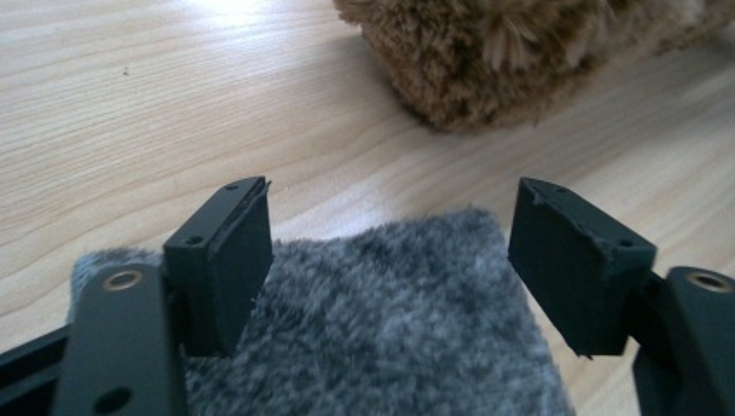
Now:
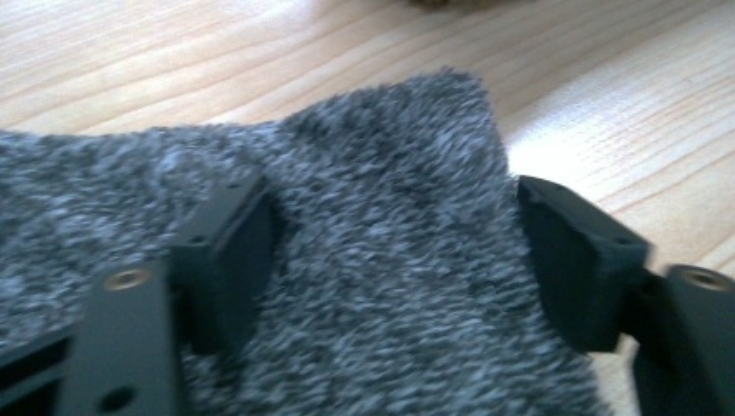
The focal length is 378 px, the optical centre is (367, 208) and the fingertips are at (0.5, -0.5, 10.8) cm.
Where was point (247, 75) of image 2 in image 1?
[301, 186]
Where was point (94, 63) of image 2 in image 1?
[167, 170]
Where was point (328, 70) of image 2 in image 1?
[367, 184]
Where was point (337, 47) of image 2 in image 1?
[372, 164]
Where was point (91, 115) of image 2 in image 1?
[170, 219]
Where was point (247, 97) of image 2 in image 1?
[303, 207]
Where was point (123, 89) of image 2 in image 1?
[195, 195]
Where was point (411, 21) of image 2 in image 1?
[428, 144]
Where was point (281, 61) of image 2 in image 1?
[329, 175]
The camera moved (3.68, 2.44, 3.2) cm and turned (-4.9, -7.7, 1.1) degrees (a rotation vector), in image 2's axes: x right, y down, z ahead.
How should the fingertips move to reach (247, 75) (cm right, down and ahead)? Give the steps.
Match in image 1: (301, 186)
Lens distortion: small
With the camera's turn undone = (301, 186) rotated by (4.9, 7.7, -1.1) degrees = (351, 155)
Disparity in x = 351 - 247 = 104 px
Pixels from centre = 351 - 367 = -16 px
Depth = (focal length × move right - pixels from centre × move ahead) / disparity = (378 × 3.68 - (-16) × 3.2) / 104 = (1391.04 - (-51.2)) / 104 = 1442.24 / 104 = 13.9 cm
Right of the camera = (x - centre x) × depth / focal length = (247 - 367) × 13.9 / 378 = -4.4 cm
Down from the camera = (y - centre y) × depth / focal length = (75 - 208) × 13.9 / 378 = -4.9 cm
Offset = (right, down, depth) - fingertips = (-4.4, -4.9, 13.9) - (0.5, -0.5, 10.8) = (-4.9, -4.4, 3.1) cm
Between the fingers? no
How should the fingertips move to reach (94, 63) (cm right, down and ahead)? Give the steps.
Match in image 1: (167, 170)
Lens distortion: small
With the camera's turn undone = (167, 170) rotated by (4.9, 7.7, -1.1) degrees = (225, 143)
Disparity in x = 225 - 94 = 131 px
Pixels from centre = 225 - 367 = -142 px
Depth = (focal length × move right - pixels from centre × move ahead) / disparity = (378 × 3.68 - (-142) × 3.2) / 131 = (1391.04 - (-454.4)) / 131 = 1845.44 / 131 = 14.1 cm
Right of the camera ≈ -10.4 cm
Down from the camera ≈ -5.5 cm
Offset = (right, down, depth) - fingertips = (-10.4, -5.5, 14.1) - (0.5, -0.5, 10.8) = (-10.9, -5.0, 3.3) cm
Between the fingers? no
